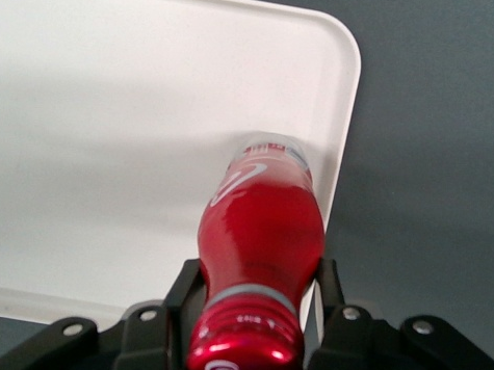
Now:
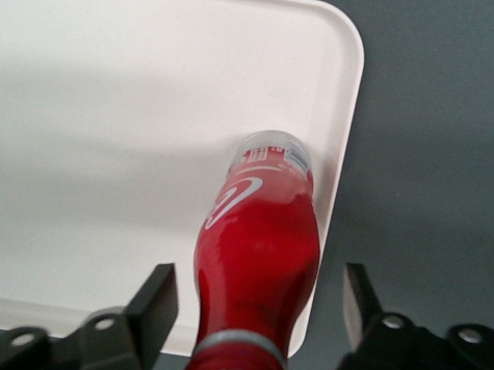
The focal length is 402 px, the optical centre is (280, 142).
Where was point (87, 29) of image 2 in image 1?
[104, 37]
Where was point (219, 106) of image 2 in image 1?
[226, 109]
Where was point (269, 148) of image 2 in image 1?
[270, 144]
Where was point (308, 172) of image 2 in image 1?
[307, 170]
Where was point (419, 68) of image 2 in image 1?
[413, 74]
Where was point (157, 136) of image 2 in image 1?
[167, 137]
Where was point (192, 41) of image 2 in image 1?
[201, 48]
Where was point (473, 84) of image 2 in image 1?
[463, 90]
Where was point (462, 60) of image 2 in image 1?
[453, 67]
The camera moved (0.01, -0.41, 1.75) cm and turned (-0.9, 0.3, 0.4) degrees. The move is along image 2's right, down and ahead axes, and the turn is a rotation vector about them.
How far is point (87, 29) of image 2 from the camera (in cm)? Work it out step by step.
Same point in image 1: (104, 37)
Lens distortion: small
Corrected for the turn = (104, 37) rotated by (0.9, -0.3, -0.4) degrees = (100, 31)
Shift in x = 100 − 87 = 13 px
Pixels from centre = 100 − 280 = -180 px
Depth = (focal length × move right − pixels from centre × move ahead) / shift = (402 × 0.01 − (-180) × 1.75) / 13 = (4.02 − (-315)) / 13 = 319.02 / 13 = 24.5 cm
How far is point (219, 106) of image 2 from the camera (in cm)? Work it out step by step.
Same point in image 1: (226, 109)
Lens distortion: small
Corrected for the turn = (226, 109) rotated by (0.9, -0.3, -0.4) degrees = (224, 103)
Shift in x = 224 − 219 = 5 px, too small to triangulate
Depth ≈ 25.9 cm
